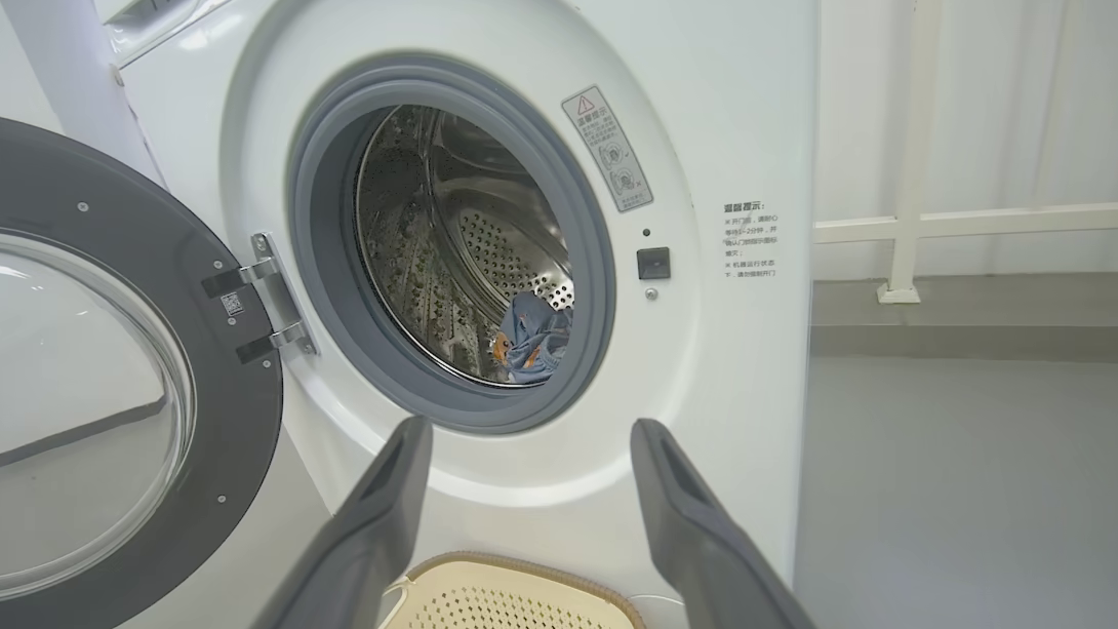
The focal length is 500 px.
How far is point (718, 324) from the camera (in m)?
0.32
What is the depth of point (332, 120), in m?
0.40
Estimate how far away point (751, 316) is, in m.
0.31
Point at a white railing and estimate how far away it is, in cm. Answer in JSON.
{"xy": [907, 226], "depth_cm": 87.1}
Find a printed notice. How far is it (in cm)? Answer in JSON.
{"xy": [587, 108], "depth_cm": 31.3}
